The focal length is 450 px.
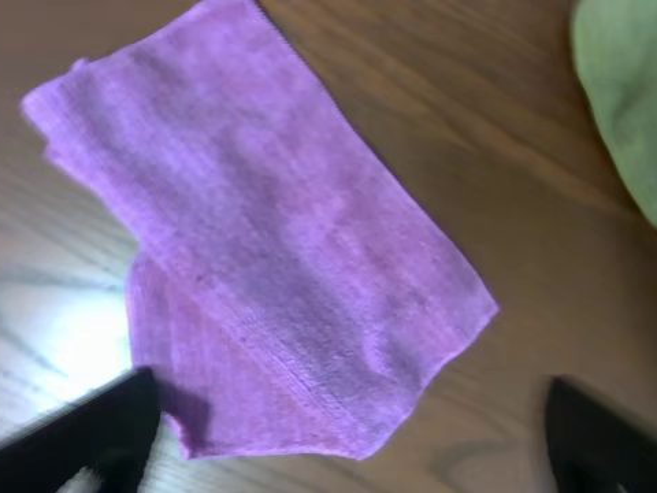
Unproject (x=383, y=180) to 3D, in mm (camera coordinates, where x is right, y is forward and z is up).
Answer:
(38, 301, 45)

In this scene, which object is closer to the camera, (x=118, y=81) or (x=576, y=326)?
(x=118, y=81)

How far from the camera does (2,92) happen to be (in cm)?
28.9

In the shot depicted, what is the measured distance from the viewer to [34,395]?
0.30m

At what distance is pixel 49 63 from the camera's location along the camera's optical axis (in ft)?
0.95

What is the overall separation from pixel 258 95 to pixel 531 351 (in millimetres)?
261

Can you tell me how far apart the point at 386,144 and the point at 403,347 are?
139 mm

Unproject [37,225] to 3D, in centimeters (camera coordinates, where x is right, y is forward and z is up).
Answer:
(-18.7, 29.3, 1.4)

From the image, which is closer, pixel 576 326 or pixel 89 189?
pixel 89 189

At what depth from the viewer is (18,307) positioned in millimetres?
294

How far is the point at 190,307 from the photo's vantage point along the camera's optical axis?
0.29 metres

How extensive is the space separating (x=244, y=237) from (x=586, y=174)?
246 millimetres

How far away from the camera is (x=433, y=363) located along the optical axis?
0.30 m

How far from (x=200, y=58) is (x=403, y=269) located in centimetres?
19.3

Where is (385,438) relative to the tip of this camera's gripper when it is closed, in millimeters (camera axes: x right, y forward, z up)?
(35, 210, -98)

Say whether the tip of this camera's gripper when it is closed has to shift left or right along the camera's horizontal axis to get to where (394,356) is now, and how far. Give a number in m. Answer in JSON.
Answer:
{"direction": "right", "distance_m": 0.041}

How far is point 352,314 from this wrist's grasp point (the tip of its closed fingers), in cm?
20.7

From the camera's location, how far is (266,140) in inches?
11.62

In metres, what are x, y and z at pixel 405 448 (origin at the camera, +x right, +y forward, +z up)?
(0.055, 0.311, -0.142)

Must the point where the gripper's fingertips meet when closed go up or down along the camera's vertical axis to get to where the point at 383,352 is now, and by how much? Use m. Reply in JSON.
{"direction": "down", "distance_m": 0.038}

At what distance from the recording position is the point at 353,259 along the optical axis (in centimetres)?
30.1

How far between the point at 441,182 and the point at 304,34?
136 mm

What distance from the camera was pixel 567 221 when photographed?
310 millimetres

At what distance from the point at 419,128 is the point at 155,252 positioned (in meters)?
0.19
